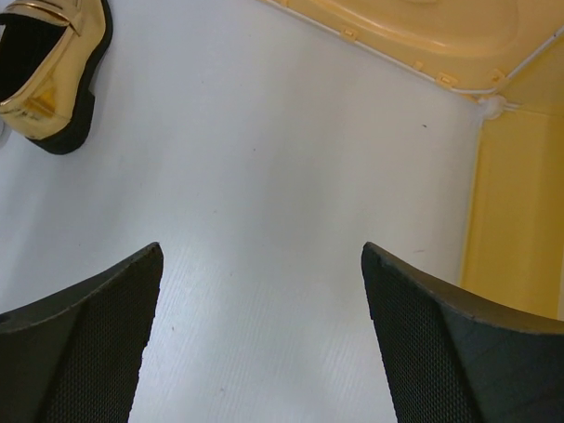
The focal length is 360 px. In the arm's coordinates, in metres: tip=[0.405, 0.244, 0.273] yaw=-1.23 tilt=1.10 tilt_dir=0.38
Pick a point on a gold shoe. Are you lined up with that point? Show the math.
Gold shoe: pixel (48, 61)
Where the gripper would land if lowered straight down: (281, 273)
Gap right in the picture ≈ -0.239 m
Gap up in the picture ≈ 0.221 m
Picture right, in the arm's axes = (cos(yaw), sin(yaw)) = (cos(-1.23), sin(-1.23)) = (0.334, -0.942)
Picture up, in the arm's axes = (-sin(yaw), cos(yaw)) = (0.942, 0.334)
Move = gap right * picture right + gap up * picture up = -0.239 * (0.334, -0.942) + 0.221 * (0.942, 0.334) = (0.128, 0.299) m
Target = tip + move = (0.405, 0.244) + (0.128, 0.299) = (0.533, 0.543) m
Length of the move = sqrt(0.128^2 + 0.299^2) = 0.325 m
Lined up (within 0.02 m)? 0.325 >= 0.02, so no
